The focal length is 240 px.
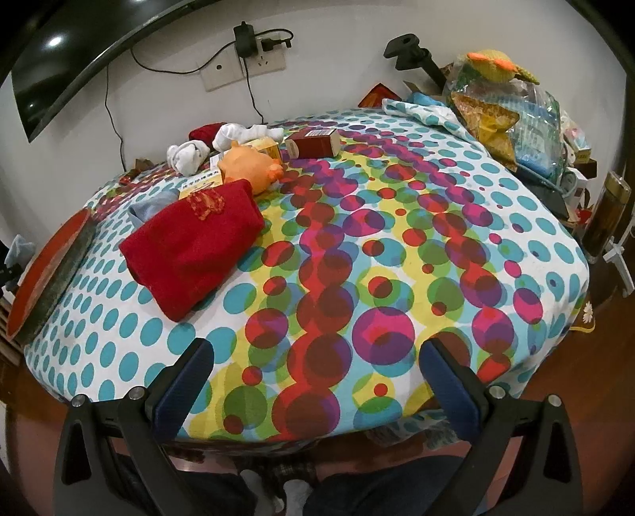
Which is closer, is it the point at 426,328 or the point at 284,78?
the point at 426,328

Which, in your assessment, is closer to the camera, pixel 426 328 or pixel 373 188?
pixel 426 328

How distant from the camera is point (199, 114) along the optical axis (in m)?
0.405

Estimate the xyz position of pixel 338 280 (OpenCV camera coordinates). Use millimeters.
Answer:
(14, 7, 153)

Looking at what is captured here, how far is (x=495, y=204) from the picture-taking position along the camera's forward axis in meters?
0.176

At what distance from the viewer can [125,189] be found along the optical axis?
0.393m

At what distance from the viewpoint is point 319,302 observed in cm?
14.5

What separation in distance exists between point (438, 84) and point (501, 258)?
1.463ft

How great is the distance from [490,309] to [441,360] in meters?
0.063

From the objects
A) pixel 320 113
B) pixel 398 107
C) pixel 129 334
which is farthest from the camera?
pixel 320 113

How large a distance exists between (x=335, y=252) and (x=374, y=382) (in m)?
0.092

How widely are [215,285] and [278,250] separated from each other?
0.053 m

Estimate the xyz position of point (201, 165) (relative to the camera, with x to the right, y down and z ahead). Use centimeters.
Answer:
(-19.4, -17.4, 35.2)

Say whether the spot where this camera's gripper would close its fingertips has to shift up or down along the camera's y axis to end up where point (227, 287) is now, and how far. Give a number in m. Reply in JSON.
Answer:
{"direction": "up", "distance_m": 0.024}

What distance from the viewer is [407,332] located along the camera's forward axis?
12.3 cm

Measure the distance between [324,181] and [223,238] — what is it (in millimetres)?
125

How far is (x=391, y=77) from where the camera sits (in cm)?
37.9

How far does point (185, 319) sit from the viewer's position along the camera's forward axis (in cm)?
15.4

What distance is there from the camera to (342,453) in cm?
50.9

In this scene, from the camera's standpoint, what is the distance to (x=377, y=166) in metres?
0.240

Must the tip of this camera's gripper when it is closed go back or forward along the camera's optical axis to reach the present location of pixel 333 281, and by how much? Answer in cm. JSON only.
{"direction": "forward", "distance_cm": 2.4}

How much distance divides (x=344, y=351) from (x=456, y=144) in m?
0.314

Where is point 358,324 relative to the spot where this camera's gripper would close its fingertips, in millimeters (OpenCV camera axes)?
(22, -6, 3)

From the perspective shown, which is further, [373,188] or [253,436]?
[373,188]

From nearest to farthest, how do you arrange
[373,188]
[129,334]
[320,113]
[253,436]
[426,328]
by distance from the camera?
[253,436] → [426,328] → [129,334] → [373,188] → [320,113]

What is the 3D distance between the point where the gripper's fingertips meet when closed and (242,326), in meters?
0.049

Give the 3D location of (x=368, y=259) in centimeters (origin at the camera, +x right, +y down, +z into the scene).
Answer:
(3.4, -0.7, 16.0)
